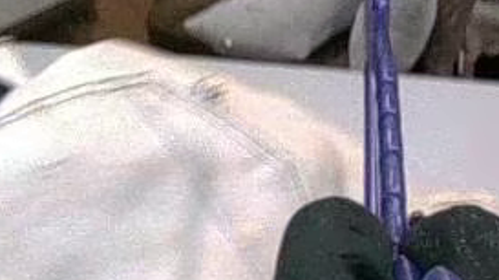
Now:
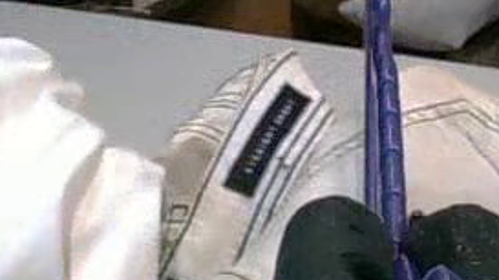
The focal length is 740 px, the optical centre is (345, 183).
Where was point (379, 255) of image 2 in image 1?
on the gripper
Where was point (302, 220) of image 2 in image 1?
on the gripper
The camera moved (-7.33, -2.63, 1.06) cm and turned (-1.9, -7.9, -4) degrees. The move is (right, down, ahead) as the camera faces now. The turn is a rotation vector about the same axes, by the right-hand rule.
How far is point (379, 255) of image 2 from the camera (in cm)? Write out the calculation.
In image 1: it moves with the camera, so can't triangulate
Estimated depth: about 8.2 cm
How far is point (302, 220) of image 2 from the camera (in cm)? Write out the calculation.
In image 1: it moves with the camera, so can't triangulate
Estimated depth: about 9.1 cm
